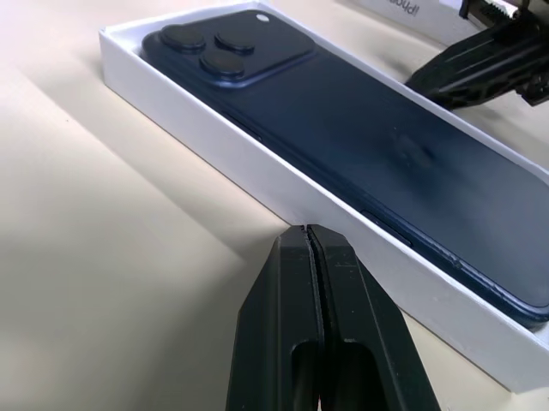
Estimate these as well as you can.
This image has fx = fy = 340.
The distance between the lens and the white box at x=257, y=184 is 10.8 cm.
The spot at pixel x=432, y=97 appears at a camera distance of 16.9 cm.
Measured from the camera, the spot at pixel x=373, y=243 is 8.9 cm away.
Given the spot at pixel x=371, y=80 and the spot at pixel x=145, y=313, the farther one from the lens is the spot at pixel x=371, y=80.
The distance separating the white box at x=257, y=184 and the spot at pixel x=222, y=286 is roughly 3.3 cm.
